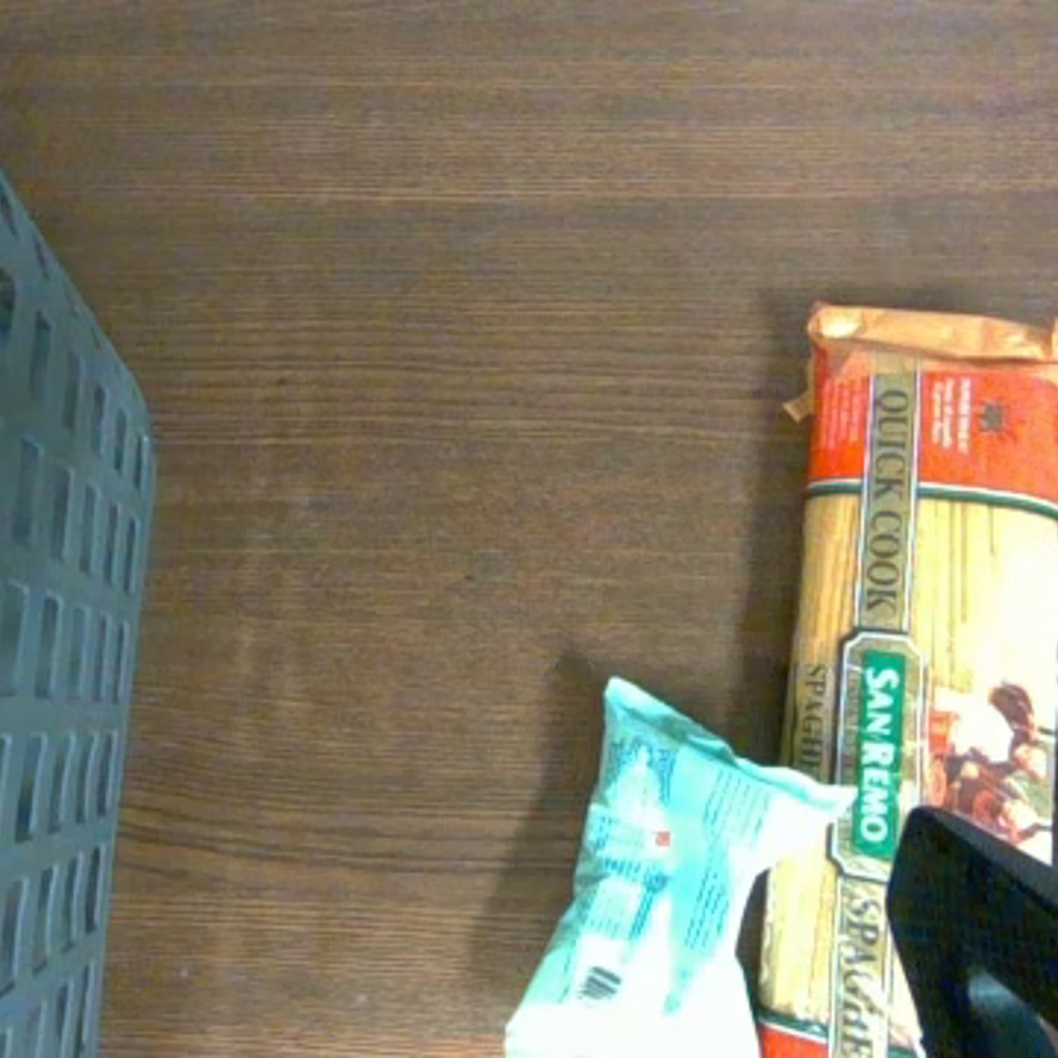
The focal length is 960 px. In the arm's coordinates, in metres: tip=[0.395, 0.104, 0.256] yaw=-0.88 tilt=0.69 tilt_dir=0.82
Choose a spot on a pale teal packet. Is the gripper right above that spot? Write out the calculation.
Pale teal packet: pixel (700, 812)
Where the gripper would land: (496, 788)
Error right in the image ~ 0.067 m
Error up in the image ~ -0.006 m
Image right, in the arm's axes = (cos(yaw), sin(yaw)) = (cos(-0.88), sin(-0.88)) = (0.637, -0.771)
Image up, in the arm's axes = (-sin(yaw), cos(yaw)) = (0.771, 0.637)
Move = error right * image right + error up * image up = 0.067 * (0.637, -0.771) + (-0.006) * (0.771, 0.637) = (0.038, -0.055) m
Goal = tip + move = (0.395, 0.104) + (0.038, -0.055) = (0.433, 0.049) m
Distance to move = sqrt(0.038**2 + (-0.055)**2) = 0.067 m
Lined up (within 0.02 m)? 0.067 >= 0.02, so no
